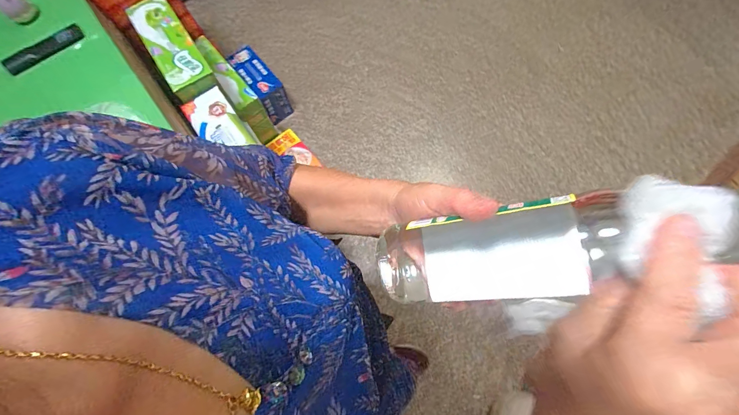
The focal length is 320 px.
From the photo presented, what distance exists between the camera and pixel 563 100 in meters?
1.624

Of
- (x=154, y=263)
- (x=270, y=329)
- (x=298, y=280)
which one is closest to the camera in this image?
(x=154, y=263)

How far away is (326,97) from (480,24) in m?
0.898

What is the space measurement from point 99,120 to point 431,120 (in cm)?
145.4

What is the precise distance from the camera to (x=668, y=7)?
1764 millimetres

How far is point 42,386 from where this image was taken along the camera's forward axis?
0.133 m

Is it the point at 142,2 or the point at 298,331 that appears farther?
the point at 142,2

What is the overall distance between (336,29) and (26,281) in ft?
6.064

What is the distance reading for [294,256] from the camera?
250 millimetres

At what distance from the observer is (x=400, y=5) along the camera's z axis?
69.82 inches

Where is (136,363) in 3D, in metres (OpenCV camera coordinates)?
(-0.114, 0.076, 0.158)

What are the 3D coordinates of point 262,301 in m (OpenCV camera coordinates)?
(-0.071, 0.063, 0.215)

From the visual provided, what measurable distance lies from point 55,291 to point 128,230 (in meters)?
0.044

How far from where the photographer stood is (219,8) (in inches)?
67.91

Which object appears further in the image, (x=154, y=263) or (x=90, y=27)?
(x=90, y=27)

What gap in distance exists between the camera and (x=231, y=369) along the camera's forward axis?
19.2cm

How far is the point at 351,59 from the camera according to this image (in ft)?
5.468

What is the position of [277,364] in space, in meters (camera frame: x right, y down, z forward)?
(-0.059, 0.101, 0.209)

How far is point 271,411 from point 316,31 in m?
1.852

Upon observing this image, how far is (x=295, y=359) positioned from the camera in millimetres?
219

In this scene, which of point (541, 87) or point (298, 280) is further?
point (541, 87)

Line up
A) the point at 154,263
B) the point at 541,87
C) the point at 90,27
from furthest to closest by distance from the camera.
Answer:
the point at 541,87
the point at 90,27
the point at 154,263

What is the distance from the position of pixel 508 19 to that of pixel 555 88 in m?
0.440
